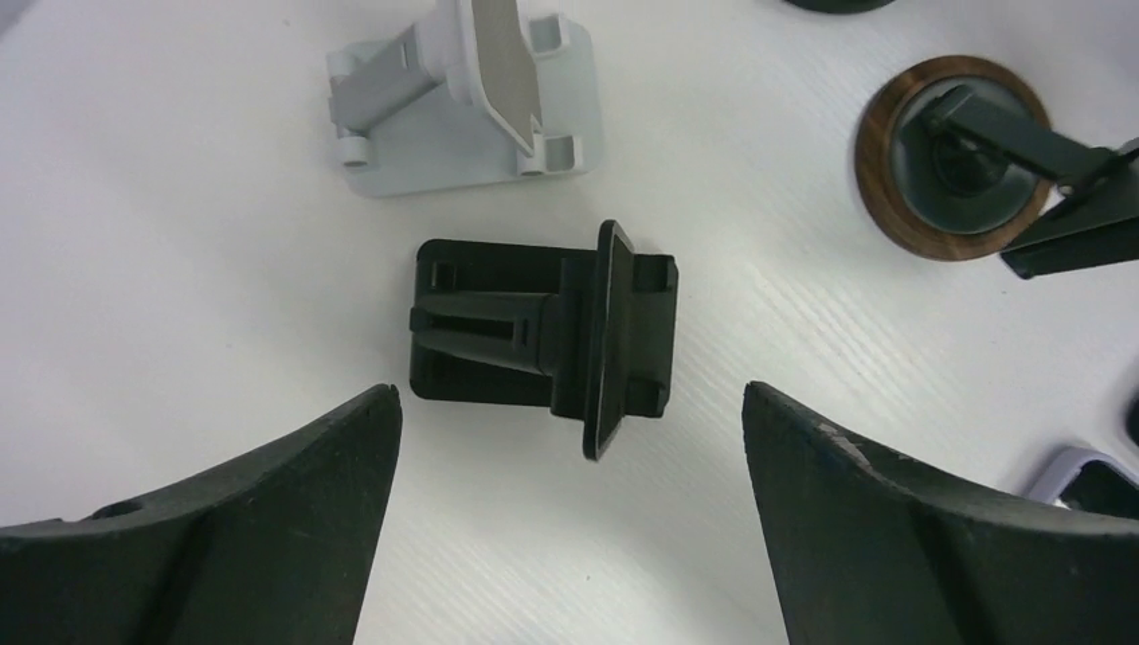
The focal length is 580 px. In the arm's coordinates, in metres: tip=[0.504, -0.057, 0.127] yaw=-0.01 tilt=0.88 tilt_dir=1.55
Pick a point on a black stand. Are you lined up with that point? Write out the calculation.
Black stand: pixel (543, 323)
Where the gripper would land if lowered straight down: (571, 387)
Gap right in the picture ≈ -0.009 m
Gap up in the picture ≈ 0.020 m
Picture right, in the arm's axes = (cos(yaw), sin(yaw)) = (cos(-0.01), sin(-0.01)) = (1.000, -0.010)
Picture up, in the arm's axes = (-sin(yaw), cos(yaw)) = (0.010, 1.000)
Move = gap right × picture right + gap up × picture up = -0.009 × (1.000, -0.010) + 0.020 × (0.010, 1.000) = (-0.009, 0.020) m
Target = tip + move = (0.504, -0.057) + (-0.009, 0.020) = (0.495, -0.037) m
Distance to move = √((-0.009)² + 0.020²) = 0.022 m
Lined up (within 0.02 m)? 0.022 ≥ 0.02, so no
